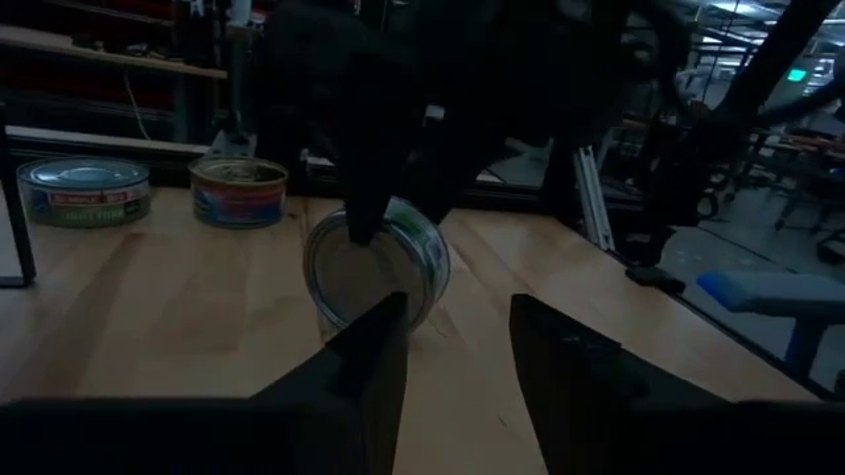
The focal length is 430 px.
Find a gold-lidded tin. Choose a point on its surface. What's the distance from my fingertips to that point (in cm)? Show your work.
Where the fingertips would meet: pixel (465, 316), depth ≈ 11.0 cm
Gold-lidded tin: pixel (238, 191), depth ≈ 36.5 cm
Ahead = object depth - fingertip depth = 36.5 - 11.0 = 25.5 cm
Right of the fingertips ≈ -17.0 cm
Down from the fingertips ≈ -6.2 cm
Straight-line distance = √(ahead² + right² + down²) = √(25.5² + (-17.0)² + (-6.2)²) = 31.3 cm
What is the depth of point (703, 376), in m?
0.296
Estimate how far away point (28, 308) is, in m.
0.238
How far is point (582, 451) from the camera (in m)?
0.069
